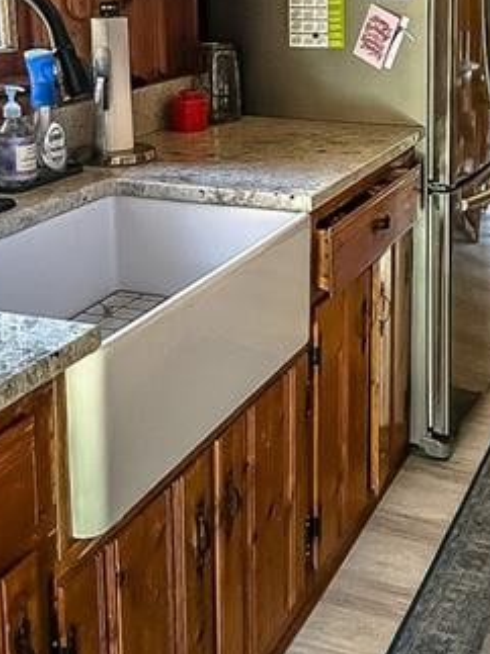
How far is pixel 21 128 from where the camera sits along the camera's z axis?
6.64ft

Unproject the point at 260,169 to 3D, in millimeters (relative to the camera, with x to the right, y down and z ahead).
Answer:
(31, -333, 2177)

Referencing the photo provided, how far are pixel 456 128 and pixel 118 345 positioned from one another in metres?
1.56

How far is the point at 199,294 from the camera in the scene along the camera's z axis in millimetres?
1558

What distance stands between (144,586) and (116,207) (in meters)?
0.83

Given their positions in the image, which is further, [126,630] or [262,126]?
[262,126]

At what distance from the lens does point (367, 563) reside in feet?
8.26

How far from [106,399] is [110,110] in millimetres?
1043

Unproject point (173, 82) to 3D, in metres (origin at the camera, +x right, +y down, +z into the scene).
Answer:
(-0.19, -0.64, 2.67)

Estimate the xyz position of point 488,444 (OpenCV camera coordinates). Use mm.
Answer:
(696, 329, 3011)

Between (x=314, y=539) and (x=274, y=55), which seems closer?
(x=314, y=539)

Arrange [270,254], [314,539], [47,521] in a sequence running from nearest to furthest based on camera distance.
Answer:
[47,521], [270,254], [314,539]

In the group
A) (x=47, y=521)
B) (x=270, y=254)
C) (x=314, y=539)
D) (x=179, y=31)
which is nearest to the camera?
(x=47, y=521)

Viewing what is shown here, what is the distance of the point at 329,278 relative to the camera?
6.95 feet

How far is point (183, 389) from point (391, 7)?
1407mm

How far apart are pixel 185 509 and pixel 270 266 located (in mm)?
428

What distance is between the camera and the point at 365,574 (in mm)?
2480

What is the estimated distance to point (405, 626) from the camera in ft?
7.53

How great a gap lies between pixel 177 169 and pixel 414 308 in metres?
0.90

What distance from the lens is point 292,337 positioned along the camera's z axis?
1.98 m

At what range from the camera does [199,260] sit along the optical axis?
2.12m

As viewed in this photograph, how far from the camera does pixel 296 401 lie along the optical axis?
6.81 ft

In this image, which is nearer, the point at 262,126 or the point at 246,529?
the point at 246,529
